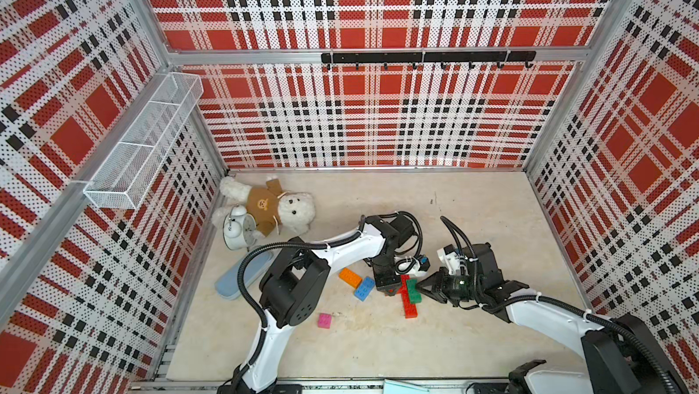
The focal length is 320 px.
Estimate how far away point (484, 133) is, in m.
1.16
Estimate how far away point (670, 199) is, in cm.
70.1
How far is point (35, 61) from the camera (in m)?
0.56
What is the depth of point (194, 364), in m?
0.80
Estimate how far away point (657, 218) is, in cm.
73.2
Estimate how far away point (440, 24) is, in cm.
86.6
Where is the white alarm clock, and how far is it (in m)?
(239, 230), 0.931 m
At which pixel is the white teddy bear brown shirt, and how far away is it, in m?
(274, 209), 1.021 m
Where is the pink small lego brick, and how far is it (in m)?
(325, 320), 0.858 m
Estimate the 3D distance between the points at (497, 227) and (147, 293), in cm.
105.2
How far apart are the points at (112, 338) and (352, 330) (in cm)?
55.2
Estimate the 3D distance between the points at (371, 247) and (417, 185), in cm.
59.2
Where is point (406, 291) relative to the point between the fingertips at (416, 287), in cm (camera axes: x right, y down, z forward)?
-2.0, 2.1, 3.7
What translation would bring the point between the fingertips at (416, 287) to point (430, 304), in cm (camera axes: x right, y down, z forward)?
4.8, 5.9, 4.6
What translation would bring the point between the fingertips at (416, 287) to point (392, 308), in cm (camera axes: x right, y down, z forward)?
-5.8, 6.8, 3.7
